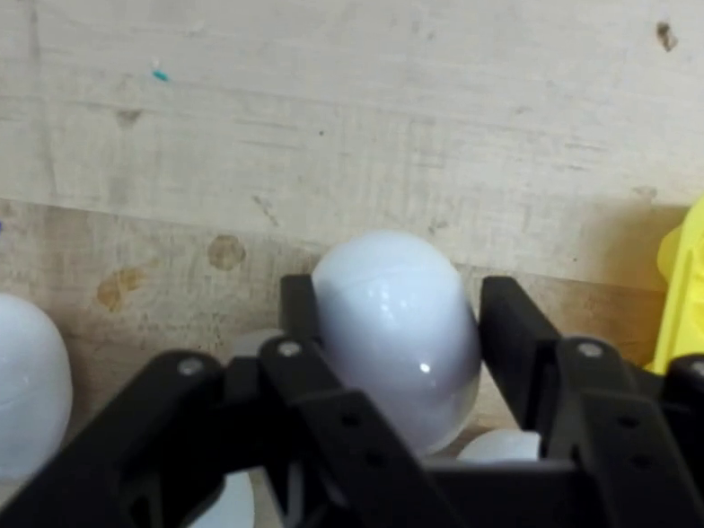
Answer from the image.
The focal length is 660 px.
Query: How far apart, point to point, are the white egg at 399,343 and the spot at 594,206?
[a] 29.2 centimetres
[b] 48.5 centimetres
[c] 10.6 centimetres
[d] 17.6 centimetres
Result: c
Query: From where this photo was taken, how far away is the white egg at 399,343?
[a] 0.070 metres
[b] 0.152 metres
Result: b
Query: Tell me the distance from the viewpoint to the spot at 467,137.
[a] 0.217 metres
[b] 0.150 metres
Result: a
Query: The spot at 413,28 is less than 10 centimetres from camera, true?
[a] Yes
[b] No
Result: b
